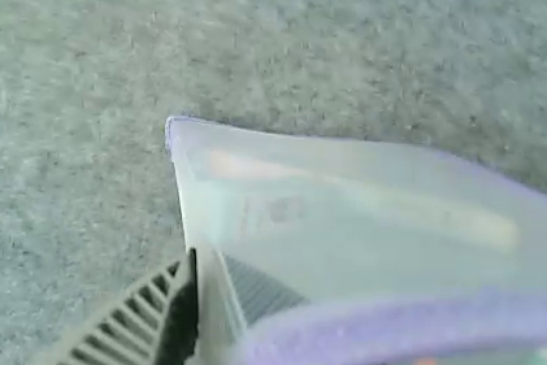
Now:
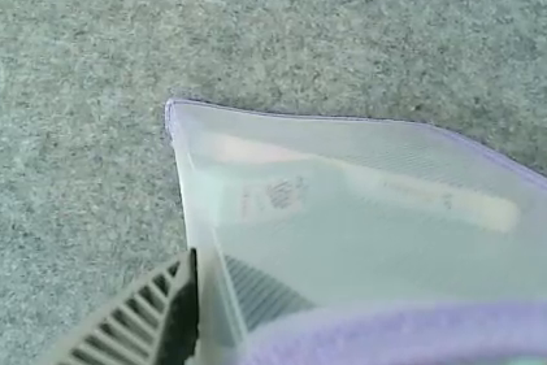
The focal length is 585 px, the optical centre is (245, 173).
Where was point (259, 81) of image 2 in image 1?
[257, 101]
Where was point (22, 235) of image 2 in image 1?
[23, 253]
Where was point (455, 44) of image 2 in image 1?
[450, 65]
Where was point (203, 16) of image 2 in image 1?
[202, 37]
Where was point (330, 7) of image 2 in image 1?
[327, 28]
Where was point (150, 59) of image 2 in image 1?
[150, 79]
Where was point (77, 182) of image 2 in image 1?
[77, 200]
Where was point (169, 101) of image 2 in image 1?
[169, 118]
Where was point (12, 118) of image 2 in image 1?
[13, 138]
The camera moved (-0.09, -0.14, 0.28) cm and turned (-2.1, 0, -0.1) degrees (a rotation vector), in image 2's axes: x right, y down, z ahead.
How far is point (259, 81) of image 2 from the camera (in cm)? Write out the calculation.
Match in image 1: (257, 101)
Lens distortion: small
Corrected for the turn = (257, 101) rotated by (2.1, 0, 0.1) degrees = (257, 79)
Disparity in x = 257 - 259 = -2 px, too small to triangulate
Estimated depth: about 28.9 cm
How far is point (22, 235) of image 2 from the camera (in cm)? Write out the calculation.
Match in image 1: (23, 253)
Lens distortion: small
Corrected for the turn = (23, 253) rotated by (2.1, 0, 0.1) degrees = (24, 231)
Disparity in y = 231 - 235 = -4 px, too small to triangulate
Estimated depth: about 26.6 cm
